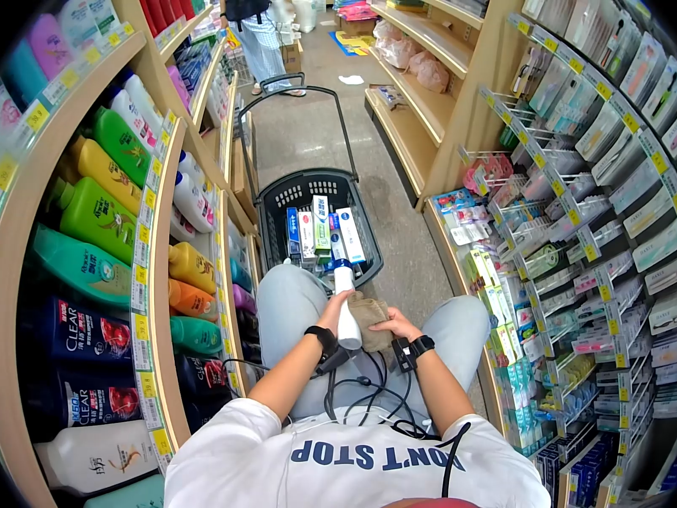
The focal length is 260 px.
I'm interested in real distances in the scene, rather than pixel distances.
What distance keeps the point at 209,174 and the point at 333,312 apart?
1.988 ft

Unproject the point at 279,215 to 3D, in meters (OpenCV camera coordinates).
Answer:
(-0.232, -0.154, 1.003)

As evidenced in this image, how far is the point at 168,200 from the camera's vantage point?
41.1cm

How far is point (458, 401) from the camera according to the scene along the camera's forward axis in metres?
0.375

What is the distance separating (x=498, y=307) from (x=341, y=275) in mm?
652

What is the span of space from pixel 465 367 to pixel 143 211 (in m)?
0.679

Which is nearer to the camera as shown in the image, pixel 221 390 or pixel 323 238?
pixel 221 390

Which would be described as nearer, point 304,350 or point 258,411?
point 258,411

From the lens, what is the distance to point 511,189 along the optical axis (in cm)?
82.0

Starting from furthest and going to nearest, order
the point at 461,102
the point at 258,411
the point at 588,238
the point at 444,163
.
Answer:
the point at 444,163 > the point at 461,102 > the point at 588,238 > the point at 258,411

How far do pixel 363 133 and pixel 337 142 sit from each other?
18.1 centimetres

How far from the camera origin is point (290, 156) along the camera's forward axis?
4.927 feet

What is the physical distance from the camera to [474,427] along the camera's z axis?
29.8cm

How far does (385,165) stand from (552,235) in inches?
38.94

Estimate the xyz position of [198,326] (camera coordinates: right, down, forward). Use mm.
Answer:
(-302, 151, 484)

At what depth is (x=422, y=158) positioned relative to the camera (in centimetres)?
126.5

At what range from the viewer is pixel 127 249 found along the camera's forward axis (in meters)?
0.287

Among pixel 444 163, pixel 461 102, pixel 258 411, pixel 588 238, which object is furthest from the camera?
pixel 444 163

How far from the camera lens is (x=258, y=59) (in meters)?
1.583

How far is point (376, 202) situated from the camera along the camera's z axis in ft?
4.376

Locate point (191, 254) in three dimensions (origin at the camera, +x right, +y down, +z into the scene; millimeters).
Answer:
(-337, -2, 528)

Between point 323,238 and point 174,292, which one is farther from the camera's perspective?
point 323,238

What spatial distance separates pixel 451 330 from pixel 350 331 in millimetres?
220
